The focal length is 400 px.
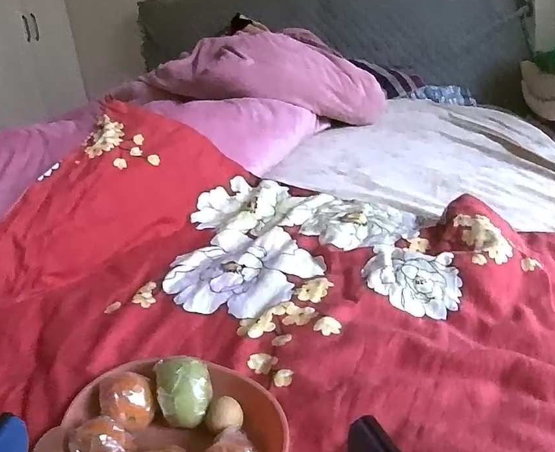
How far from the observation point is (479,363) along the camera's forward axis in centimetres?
26.6

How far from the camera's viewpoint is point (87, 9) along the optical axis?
7.544 ft

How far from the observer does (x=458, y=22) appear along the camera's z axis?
160.1cm

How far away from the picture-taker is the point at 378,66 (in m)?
1.616

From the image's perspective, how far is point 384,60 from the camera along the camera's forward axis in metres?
1.796

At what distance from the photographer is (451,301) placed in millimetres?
348

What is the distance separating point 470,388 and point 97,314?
0.327 m

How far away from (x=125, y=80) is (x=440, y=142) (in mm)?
2211

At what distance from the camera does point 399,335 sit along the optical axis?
0.966ft

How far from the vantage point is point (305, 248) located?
441mm

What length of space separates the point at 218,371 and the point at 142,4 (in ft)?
8.053

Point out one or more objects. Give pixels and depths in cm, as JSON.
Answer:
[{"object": "pink bowl", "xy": [280, 420], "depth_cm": 22.6}, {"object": "beige sheet", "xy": [439, 153], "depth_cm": 84.4}]

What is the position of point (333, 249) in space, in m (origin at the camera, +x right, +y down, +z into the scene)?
(0.060, 0.024, 0.426)

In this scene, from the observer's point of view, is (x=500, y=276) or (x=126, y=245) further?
(x=126, y=245)

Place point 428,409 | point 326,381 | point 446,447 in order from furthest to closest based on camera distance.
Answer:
point 326,381 → point 428,409 → point 446,447

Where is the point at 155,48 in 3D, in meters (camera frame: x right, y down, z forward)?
(-0.656, -1.095, 2.165)

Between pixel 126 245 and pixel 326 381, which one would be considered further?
pixel 126 245

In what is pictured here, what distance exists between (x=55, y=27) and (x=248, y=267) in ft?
9.212
